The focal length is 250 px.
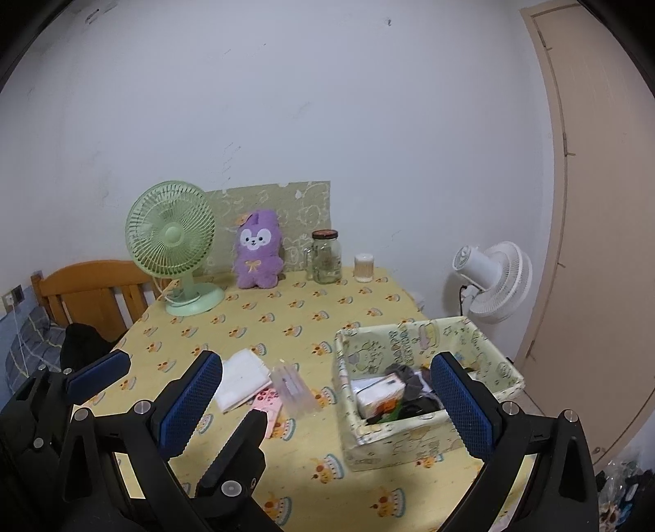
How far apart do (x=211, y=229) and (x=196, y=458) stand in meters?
0.465

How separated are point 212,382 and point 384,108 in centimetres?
83.5

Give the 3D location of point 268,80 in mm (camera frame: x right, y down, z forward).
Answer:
(-173, -612, 569)

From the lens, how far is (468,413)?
0.069 metres

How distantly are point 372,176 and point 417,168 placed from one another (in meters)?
0.162

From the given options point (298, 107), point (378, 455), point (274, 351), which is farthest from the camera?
point (298, 107)

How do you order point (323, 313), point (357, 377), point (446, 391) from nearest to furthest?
point (446, 391), point (357, 377), point (323, 313)

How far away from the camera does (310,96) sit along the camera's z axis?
608 mm

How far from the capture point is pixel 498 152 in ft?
2.342

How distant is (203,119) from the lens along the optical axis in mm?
589

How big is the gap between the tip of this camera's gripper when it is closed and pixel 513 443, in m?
0.100

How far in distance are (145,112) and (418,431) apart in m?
1.032

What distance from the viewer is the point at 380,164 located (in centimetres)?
71.2

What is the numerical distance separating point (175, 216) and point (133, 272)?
45.3cm

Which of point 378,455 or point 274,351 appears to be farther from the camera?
point 274,351

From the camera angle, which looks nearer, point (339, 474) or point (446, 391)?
point (446, 391)

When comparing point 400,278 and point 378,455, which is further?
point 400,278

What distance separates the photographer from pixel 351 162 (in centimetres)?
70.3

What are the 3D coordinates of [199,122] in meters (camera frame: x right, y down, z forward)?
(-0.389, -0.490, 0.591)

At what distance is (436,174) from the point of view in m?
0.738

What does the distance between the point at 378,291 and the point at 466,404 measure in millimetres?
589

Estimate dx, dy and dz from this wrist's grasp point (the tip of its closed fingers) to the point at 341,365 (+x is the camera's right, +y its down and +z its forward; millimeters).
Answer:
(16, 53, 129)

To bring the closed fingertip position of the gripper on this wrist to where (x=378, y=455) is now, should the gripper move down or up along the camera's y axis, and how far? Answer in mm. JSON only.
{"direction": "down", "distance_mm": 127}

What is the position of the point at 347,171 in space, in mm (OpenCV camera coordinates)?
(66, -334, 712)

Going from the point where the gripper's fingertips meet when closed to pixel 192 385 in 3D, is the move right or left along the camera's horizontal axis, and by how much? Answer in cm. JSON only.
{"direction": "left", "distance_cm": 5.1}

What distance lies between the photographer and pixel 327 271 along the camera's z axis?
701mm

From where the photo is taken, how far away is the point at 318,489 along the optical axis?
202 millimetres
